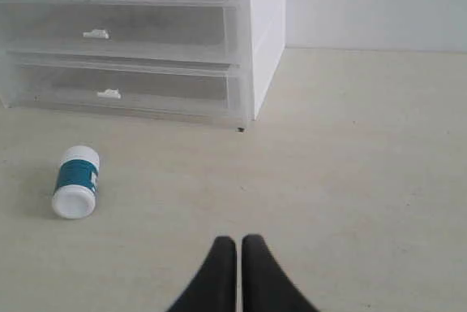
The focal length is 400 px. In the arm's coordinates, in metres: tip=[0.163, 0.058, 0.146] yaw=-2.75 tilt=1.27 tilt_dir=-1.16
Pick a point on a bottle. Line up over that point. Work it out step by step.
Bottle: pixel (76, 182)
Going straight down, the gripper lands: below the image
Offset right in the image ≈ -0.152 m
Offset up in the image ≈ 0.195 m
Image right, in the arm's axes = (cos(yaw), sin(yaw)) = (cos(-2.75), sin(-2.75)) = (-0.924, -0.382)
Image up, in the arm's axes = (-sin(yaw), cos(yaw)) = (0.382, -0.924)
Move = offset right × image right + offset up × image up = -0.152 × (-0.924, -0.382) + 0.195 × (0.382, -0.924) = (0.215, -0.122) m
Target = tip + move = (0.163, 0.058) + (0.215, -0.122) = (0.378, -0.064) m
Length of the move = √(0.215² + (-0.122)²) = 0.247 m
Lined up already (within 0.02 m)? 0.247 ≥ 0.02, so no
